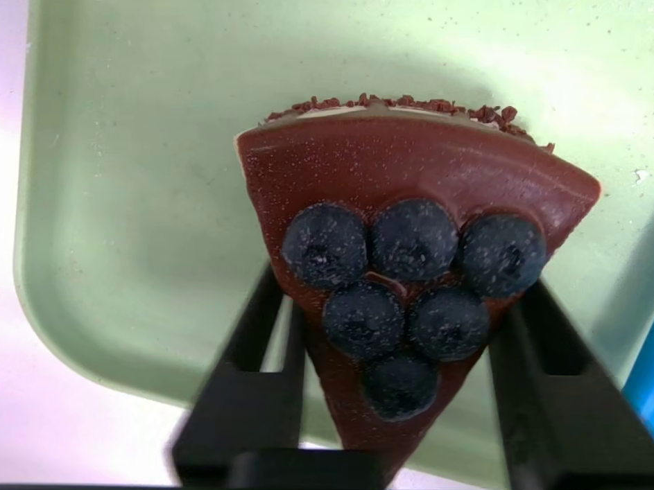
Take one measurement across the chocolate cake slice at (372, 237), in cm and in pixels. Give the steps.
Actual size ≈ 7.1 cm
Opposite edges: (236, 138), (497, 328)
Size in the image = √((497 - 236)² + (328 - 138)²) = 323 px
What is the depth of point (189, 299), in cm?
14.2
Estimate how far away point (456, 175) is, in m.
0.088
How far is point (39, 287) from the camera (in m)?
0.140
